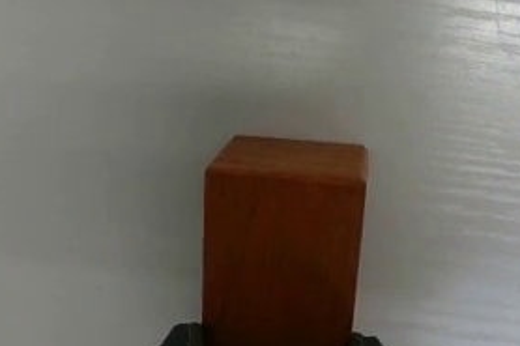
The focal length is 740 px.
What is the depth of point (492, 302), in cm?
16.8
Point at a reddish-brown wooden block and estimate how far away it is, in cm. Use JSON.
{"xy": [285, 201], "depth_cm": 13.0}
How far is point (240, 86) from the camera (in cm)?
15.7
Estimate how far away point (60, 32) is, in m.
0.16
